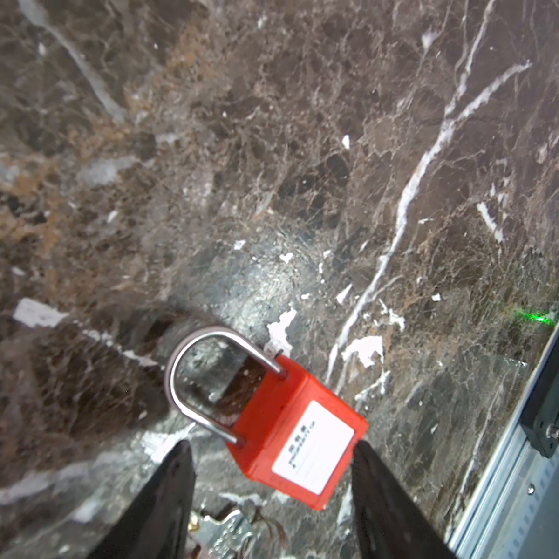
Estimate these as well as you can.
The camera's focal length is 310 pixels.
<question>I need the approach-axis distance from the fingertips to the steel shackle.</question>
<answer>About 1 inch.</answer>
<question>Find the gripper displacement, left-right and up-down in the camera view, that aligns it with the steel shackle.</question>
<answer>Left by 1 inch, then up by 1 inch.</answer>
<question>I want to know how far the red padlock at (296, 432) is from the camera.</question>
<answer>About 4 inches.</answer>
